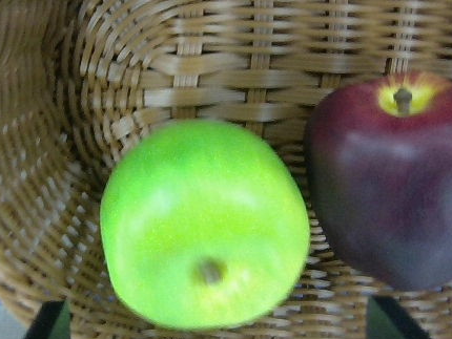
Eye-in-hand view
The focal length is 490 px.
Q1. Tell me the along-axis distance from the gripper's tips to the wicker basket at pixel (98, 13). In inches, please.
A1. Approximately 2.5in.

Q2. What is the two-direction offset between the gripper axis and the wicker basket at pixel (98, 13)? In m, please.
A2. 0.047m left, 0.104m up.

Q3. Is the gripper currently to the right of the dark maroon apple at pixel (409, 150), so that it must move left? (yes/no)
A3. No.

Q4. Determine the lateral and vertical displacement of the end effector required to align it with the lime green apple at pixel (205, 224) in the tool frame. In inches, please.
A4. 0.1in left, 1.0in up.

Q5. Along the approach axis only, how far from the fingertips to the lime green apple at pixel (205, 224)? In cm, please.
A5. Approximately 0.9cm.

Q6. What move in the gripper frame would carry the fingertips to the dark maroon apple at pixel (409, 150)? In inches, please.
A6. 2.8in right, 2.0in up, 0.8in forward.

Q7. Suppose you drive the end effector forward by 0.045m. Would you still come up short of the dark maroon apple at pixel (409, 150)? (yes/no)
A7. No.

